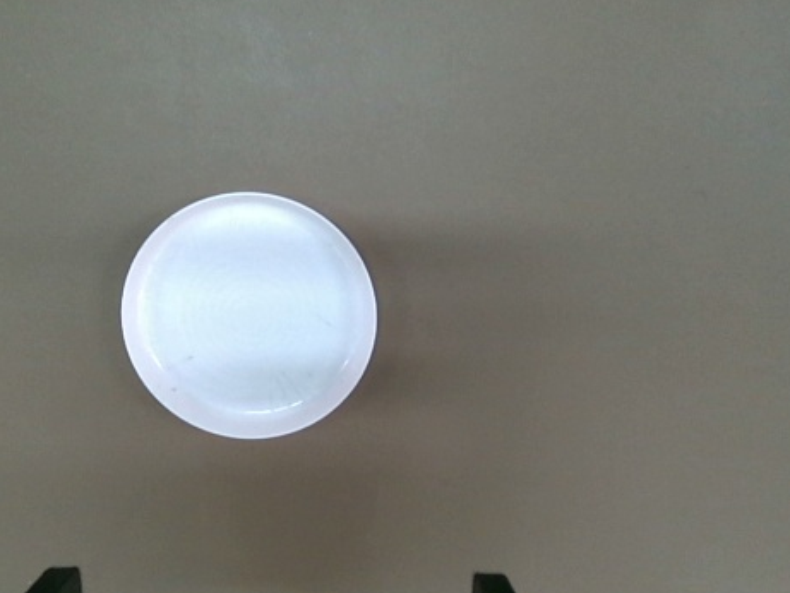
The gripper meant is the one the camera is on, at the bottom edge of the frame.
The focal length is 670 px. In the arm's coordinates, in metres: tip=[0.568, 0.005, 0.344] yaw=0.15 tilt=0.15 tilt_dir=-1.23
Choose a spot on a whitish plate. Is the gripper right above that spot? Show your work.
Whitish plate: at (252, 312)
Spot straight below the gripper: (293, 306)
Gap right in the picture ≈ -0.030 m
Gap up in the picture ≈ -0.005 m
Picture right, in the arm's axes = (cos(yaw), sin(yaw)) = (cos(0.15), sin(0.15)) = (0.989, 0.149)
Picture up, in the arm's axes = (-sin(yaw), cos(yaw)) = (-0.149, 0.989)
Move = gap right × picture right + gap up × picture up = -0.030 × (0.989, 0.149) + (-0.005) × (-0.149, 0.989) = (-0.029, -0.009) m
New position = tip + move = (0.568, 0.005) + (-0.029, -0.009) = (0.539, -0.004) m
Length of the move = √((-0.029)² + (-0.009)²) = 0.030 m
Lined up (within 0.02 m)? 0.030 ≥ 0.02, so no
